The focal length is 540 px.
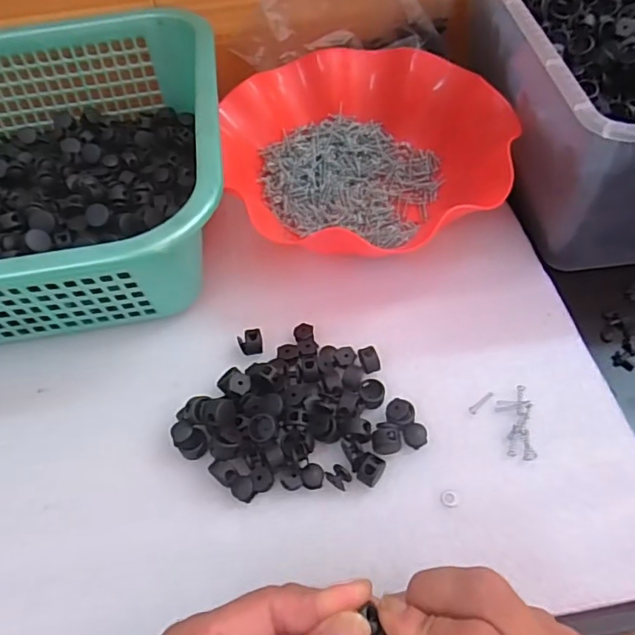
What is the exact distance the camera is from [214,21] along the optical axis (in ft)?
1.584

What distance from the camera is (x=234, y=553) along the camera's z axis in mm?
299

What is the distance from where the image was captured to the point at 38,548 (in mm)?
306

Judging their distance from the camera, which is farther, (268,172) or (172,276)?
(268,172)

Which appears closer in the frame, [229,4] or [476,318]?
[476,318]

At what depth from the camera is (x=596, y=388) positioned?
0.334m

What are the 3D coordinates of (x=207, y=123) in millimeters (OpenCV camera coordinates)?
(-72, -127, 355)

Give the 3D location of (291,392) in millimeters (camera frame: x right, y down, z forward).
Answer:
(-16, 47, 340)

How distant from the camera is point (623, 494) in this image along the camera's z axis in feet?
0.979

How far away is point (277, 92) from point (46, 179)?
19.9 cm

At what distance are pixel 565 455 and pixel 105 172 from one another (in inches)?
15.17

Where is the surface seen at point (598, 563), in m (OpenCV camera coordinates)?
(0.145, 0.127, 0.280)

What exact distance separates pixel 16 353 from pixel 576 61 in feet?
1.482

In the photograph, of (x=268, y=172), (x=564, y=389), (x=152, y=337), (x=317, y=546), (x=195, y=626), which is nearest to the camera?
(x=195, y=626)

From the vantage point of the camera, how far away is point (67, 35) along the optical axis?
1.531 ft

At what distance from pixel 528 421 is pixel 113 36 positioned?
456mm

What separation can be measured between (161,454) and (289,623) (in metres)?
0.145

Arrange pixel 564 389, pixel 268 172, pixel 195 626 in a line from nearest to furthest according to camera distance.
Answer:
pixel 195 626 → pixel 564 389 → pixel 268 172

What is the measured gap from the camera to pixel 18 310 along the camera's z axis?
34.7 centimetres

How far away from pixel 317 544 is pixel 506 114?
1.065 feet

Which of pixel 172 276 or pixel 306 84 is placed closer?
pixel 172 276

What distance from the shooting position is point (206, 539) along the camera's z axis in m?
0.305

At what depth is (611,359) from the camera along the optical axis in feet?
1.182
